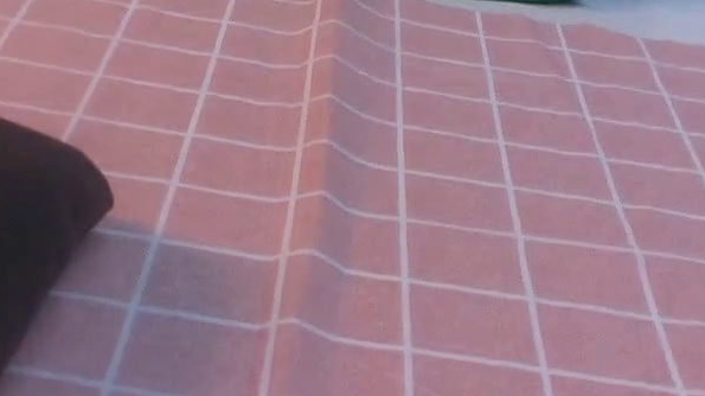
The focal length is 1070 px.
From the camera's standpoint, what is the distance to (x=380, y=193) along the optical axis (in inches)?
18.32

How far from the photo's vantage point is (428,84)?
1.865ft

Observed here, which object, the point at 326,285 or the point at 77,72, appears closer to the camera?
the point at 326,285

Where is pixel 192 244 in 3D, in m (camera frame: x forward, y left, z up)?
(0.408, 0.061, -0.018)

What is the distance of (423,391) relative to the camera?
1.185ft

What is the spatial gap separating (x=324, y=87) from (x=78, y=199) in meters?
0.192

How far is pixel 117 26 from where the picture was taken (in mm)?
553

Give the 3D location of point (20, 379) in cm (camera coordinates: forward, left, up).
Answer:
(33.2, 10.3, -5.7)

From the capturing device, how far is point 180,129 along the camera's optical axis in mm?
479

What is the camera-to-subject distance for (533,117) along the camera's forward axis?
557mm

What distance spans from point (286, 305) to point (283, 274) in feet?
0.060

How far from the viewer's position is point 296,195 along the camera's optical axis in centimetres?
45.0

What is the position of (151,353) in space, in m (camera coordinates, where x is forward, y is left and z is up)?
(0.354, 0.067, -0.052)

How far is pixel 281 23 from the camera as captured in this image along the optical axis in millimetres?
595

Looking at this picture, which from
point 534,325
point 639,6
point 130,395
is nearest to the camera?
point 130,395

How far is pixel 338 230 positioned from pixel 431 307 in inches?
2.18

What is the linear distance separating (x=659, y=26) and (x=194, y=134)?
1.165 ft

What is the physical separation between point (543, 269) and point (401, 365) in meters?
0.096

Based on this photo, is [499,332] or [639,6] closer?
[499,332]

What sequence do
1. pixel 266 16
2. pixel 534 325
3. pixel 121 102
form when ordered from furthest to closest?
pixel 266 16 → pixel 121 102 → pixel 534 325

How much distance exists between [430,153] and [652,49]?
22.7 centimetres

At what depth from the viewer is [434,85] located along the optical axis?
56.7 cm

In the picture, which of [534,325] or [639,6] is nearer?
[534,325]
